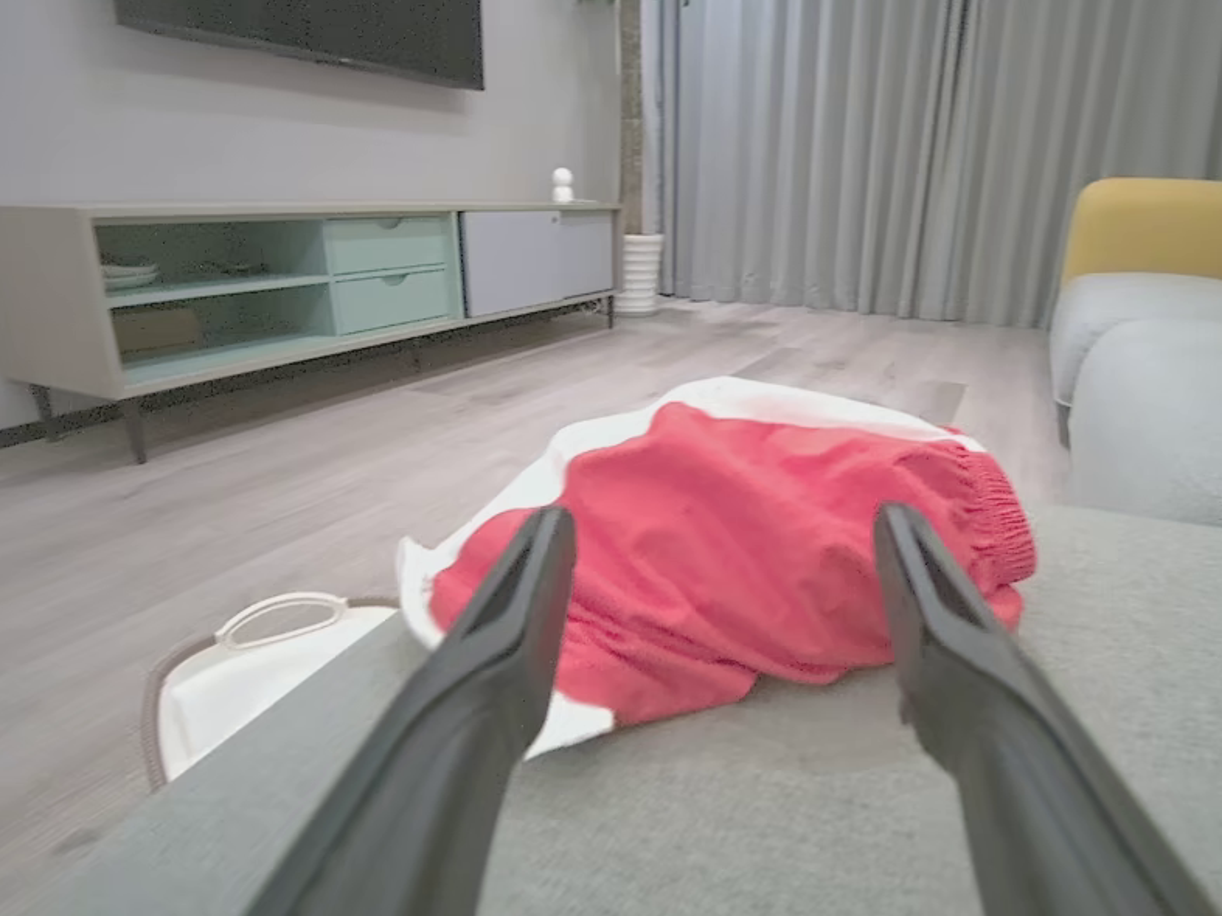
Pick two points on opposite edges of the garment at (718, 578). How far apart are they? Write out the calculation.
Actual span ≈ 13.0 cm
Edges: (674, 392), (746, 692)
Span in the image = √((746 − 674)² + (692 − 392)²) = 309 px
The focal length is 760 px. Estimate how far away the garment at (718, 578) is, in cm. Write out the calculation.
Distance = focal length × actual span ÷ span in the image = 760 × 13.0 ÷ 309 = 32.0 cm
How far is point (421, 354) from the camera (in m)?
2.57
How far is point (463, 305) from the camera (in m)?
2.33
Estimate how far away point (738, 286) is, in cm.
405.9
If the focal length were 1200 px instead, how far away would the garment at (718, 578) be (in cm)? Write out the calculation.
Distance = focal length × actual span ÷ span in the image = 1200 × 13.0 ÷ 309 = 50.5 cm
